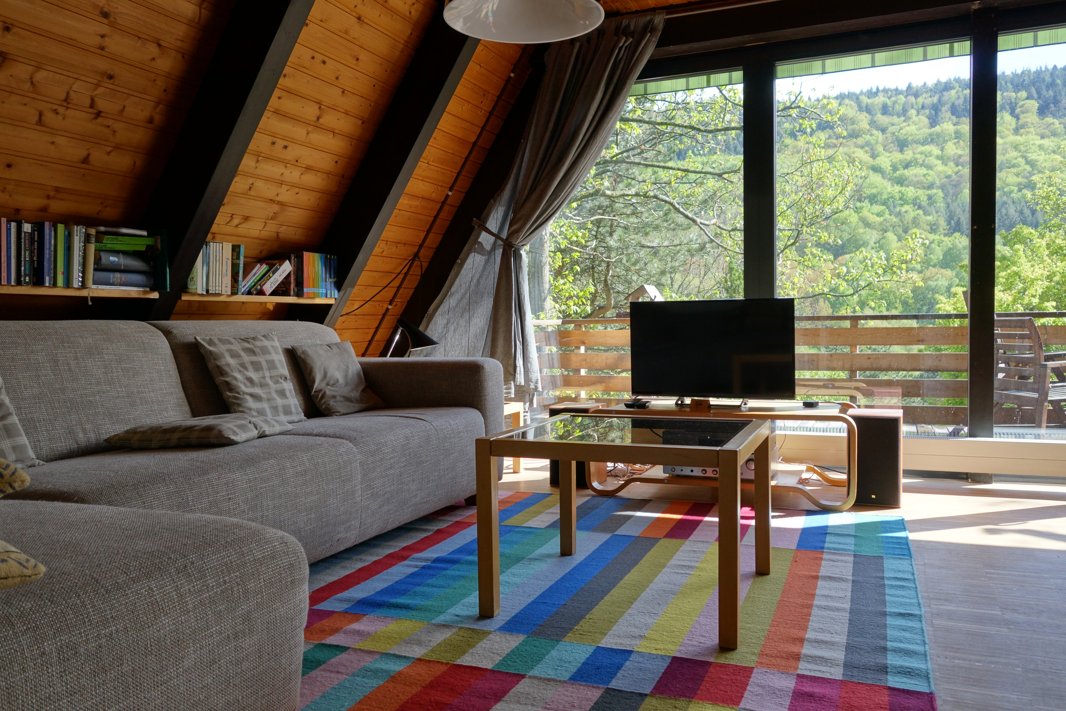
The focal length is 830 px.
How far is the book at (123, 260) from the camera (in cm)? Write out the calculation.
Edge pixels: (94, 260), (152, 263)
True size ≈ 19.1 cm
Size in pixels = √((152 - 94)² + (263 - 260)²) = 58 px
Depth = focal length · true size / size in pixels = 830 · 19.1 / 58 = 273.3 cm
